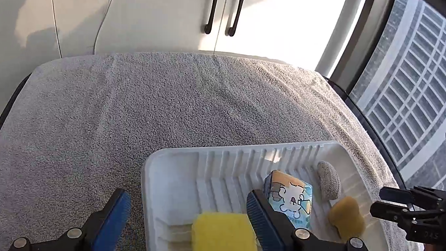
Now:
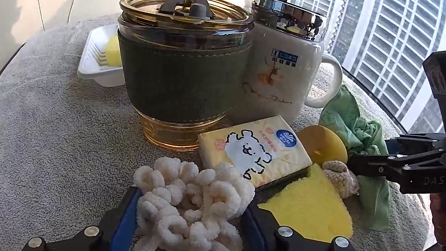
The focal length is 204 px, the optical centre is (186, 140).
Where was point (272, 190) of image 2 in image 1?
out of view
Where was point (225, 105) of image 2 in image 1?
out of view
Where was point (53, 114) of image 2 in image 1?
out of view
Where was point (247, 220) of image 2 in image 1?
on the gripper
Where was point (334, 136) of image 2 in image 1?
out of view
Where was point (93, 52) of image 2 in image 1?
out of view
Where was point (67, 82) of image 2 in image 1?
out of view
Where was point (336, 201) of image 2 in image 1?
out of view
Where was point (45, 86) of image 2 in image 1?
out of view
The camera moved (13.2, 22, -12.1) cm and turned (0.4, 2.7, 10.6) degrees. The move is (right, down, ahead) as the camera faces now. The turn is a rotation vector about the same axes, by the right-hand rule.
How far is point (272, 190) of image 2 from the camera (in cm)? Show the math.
Same point in image 1: out of view, so can't triangulate
Depth by eye ≈ 13.3 cm
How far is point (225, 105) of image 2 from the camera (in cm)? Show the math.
Same point in image 1: out of view, so can't triangulate
Depth by eye ≈ 13.3 cm
